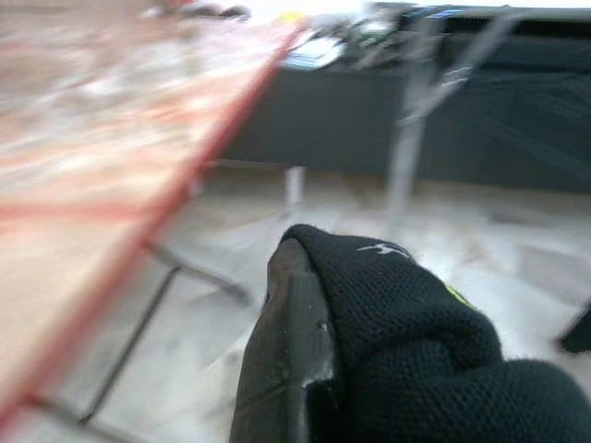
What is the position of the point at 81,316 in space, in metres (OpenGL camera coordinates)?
(-0.110, -0.048, -0.188)

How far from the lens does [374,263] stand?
0.071 m

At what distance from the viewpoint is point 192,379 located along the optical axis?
0.931 metres

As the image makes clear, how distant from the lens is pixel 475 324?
66 mm

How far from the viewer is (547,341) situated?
985 mm

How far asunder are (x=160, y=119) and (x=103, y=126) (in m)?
0.051

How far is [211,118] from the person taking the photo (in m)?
0.362

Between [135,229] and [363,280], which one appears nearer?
[363,280]

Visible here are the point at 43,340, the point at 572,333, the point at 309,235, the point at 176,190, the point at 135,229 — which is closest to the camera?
the point at 309,235

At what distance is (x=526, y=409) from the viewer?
6.4cm

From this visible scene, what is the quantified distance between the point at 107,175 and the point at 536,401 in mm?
285

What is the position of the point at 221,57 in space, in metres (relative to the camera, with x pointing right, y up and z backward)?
(-0.122, 0.252, -0.577)

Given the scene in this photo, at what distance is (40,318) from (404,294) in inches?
7.08

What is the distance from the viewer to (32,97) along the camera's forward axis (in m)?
0.429

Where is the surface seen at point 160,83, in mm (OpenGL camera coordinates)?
(-172, 170, -460)

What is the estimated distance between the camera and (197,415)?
2.851 ft

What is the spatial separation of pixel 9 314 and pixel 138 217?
0.084m

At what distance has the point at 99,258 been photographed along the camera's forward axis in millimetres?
206

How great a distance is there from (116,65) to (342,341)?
60.1 centimetres

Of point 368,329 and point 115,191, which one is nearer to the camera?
point 368,329

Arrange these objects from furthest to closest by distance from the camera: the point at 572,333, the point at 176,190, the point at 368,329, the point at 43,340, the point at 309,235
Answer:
the point at 572,333 → the point at 176,190 → the point at 43,340 → the point at 309,235 → the point at 368,329

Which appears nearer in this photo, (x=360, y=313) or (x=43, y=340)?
(x=360, y=313)

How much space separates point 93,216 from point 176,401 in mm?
803
